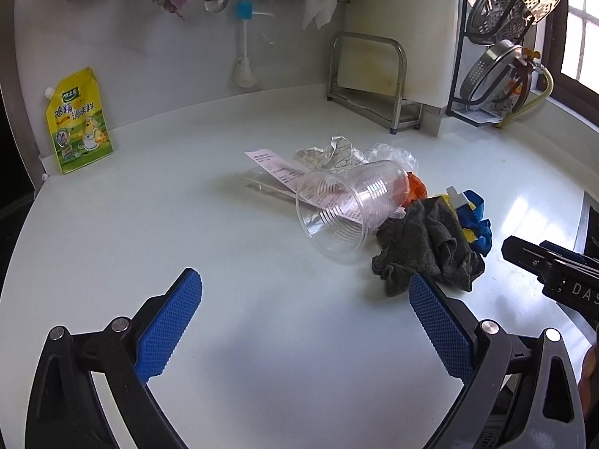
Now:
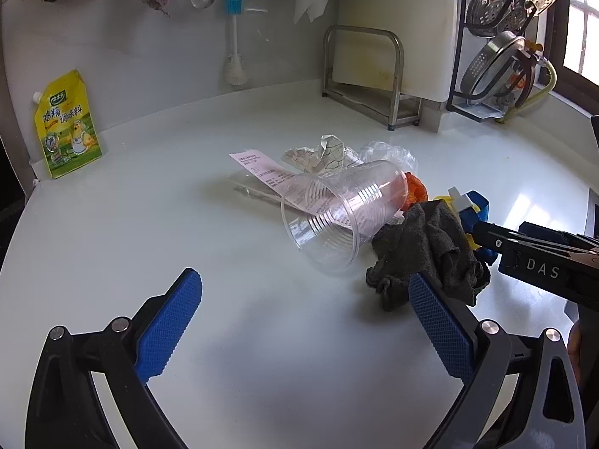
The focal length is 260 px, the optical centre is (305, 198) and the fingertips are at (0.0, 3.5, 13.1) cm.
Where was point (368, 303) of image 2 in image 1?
[374, 288]
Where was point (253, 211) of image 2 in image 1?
[264, 206]
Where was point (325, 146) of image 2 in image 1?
[335, 146]
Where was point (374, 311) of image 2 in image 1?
[379, 296]
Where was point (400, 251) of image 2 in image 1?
[402, 241]
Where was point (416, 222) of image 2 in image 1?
[417, 215]
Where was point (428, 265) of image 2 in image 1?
[428, 253]
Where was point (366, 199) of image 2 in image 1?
[373, 193]
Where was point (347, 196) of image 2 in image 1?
[355, 191]
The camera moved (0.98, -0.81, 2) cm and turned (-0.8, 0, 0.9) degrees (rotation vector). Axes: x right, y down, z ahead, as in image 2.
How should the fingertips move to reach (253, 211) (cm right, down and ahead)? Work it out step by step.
Same point in image 1: (264, 206)
Lens distortion: too large to triangulate
Depth by eye ≈ 25.8 cm
Right of the camera = (x - centre x) * depth / focal length = (253 - 305) * 25.8 / 260 = -5.2 cm
Down from the camera = (y - centre y) * depth / focal length = (211 - 198) * 25.8 / 260 = 1.3 cm
Offset = (right, down, depth) - fingertips = (-5.2, 1.3, 25.8) - (0.0, 3.5, 13.1) = (-5.2, -2.2, 12.7) cm
Between the fingers? no
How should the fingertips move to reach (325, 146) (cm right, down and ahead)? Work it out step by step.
Same point in image 1: (335, 146)
Lens distortion: small
With the camera's turn undone = (335, 146) rotated by (0.8, 0, -0.9) degrees = (334, 142)
Parallax in x = 334 - 325 = 9 px, too small to triangulate
Depth by eye ≈ 22.7 cm
Right of the camera = (x - centre x) * depth / focal length = (325 - 305) * 22.7 / 260 = 1.7 cm
Down from the camera = (y - centre y) * depth / focal length = (146 - 198) * 22.7 / 260 = -4.5 cm
Offset = (right, down, depth) - fingertips = (1.7, -4.5, 22.7) - (0.0, 3.5, 13.1) = (1.7, -8.0, 9.6) cm
Between the fingers? no
